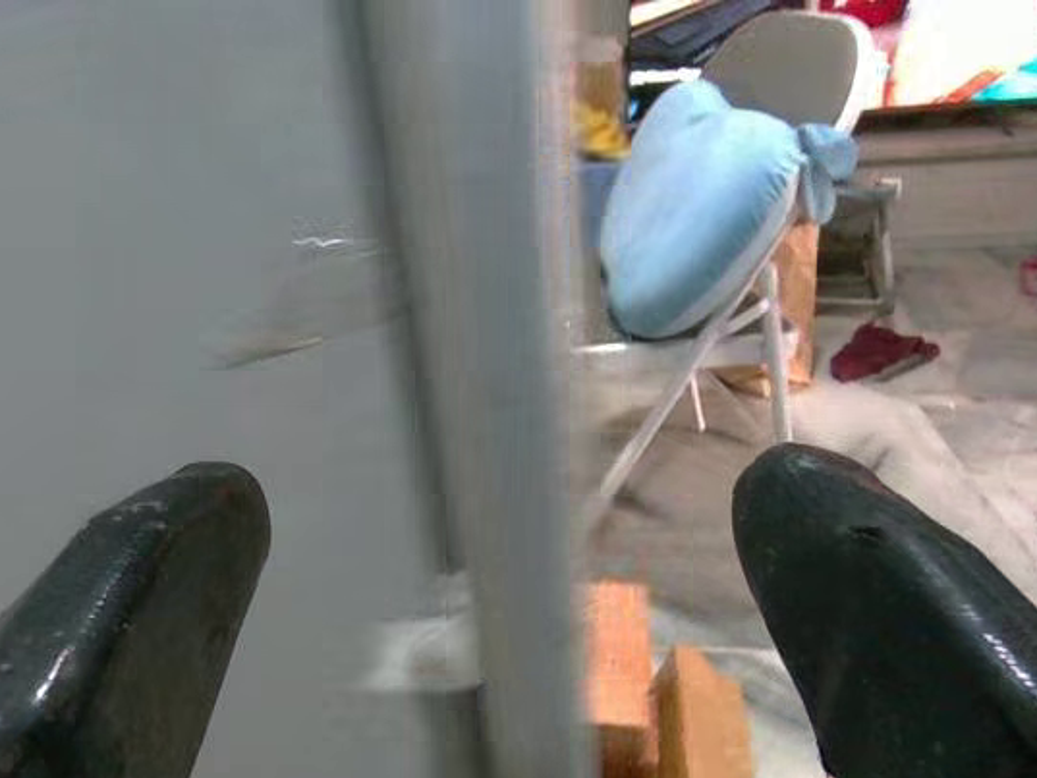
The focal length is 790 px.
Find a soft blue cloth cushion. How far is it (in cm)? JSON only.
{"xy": [701, 188], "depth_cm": 95.9}
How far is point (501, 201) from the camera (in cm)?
19.0
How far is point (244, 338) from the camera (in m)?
0.21
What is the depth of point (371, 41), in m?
0.17
